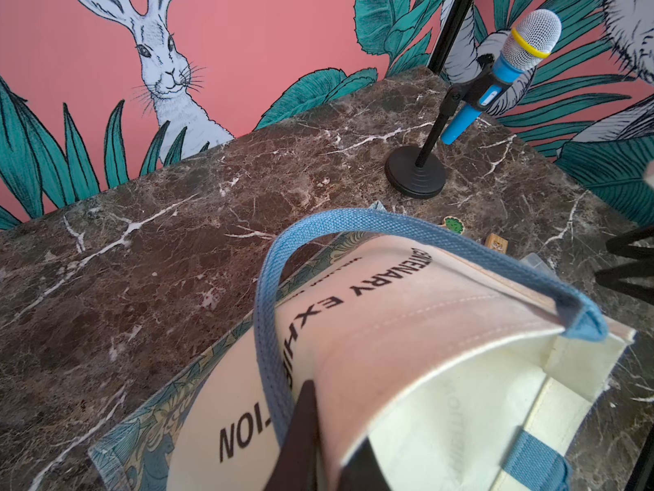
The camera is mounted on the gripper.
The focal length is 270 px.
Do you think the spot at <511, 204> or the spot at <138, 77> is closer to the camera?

spot at <138, 77>

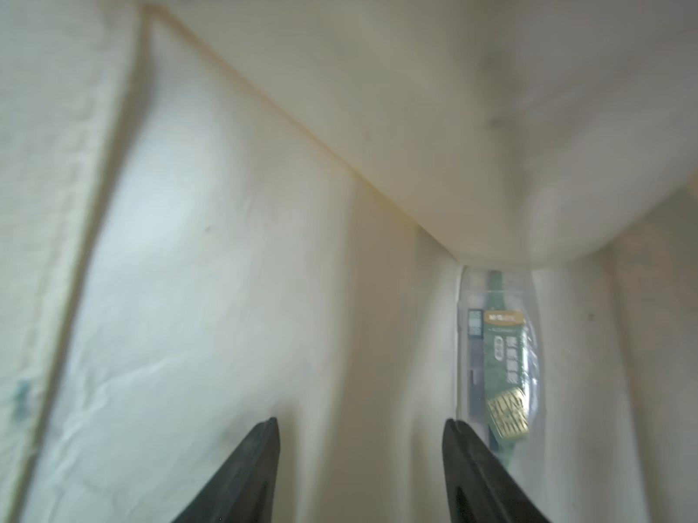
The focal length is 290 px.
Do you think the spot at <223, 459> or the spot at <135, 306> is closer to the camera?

spot at <135, 306>

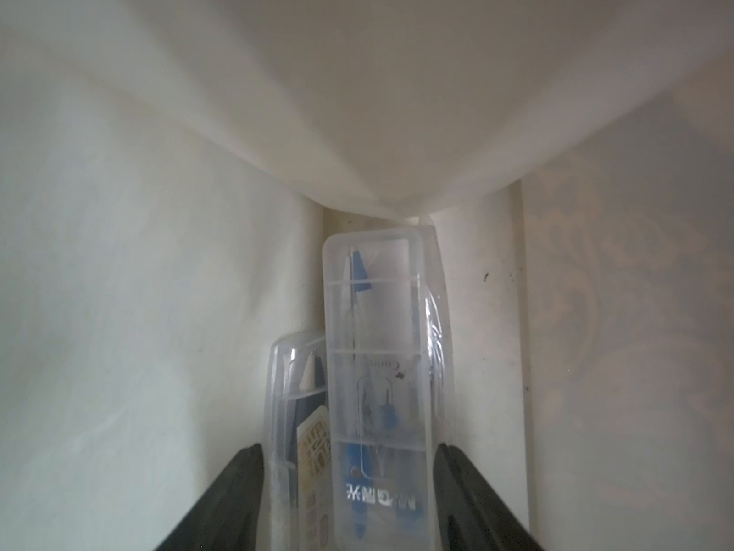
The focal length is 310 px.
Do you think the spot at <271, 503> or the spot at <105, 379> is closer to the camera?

spot at <105, 379>

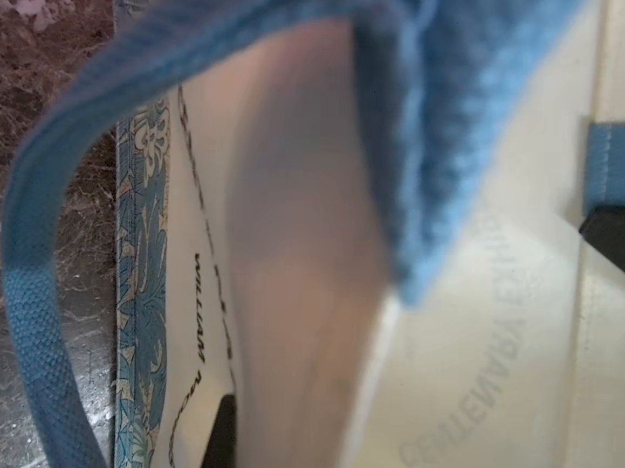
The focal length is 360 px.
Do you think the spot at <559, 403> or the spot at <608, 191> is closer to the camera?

spot at <608, 191>

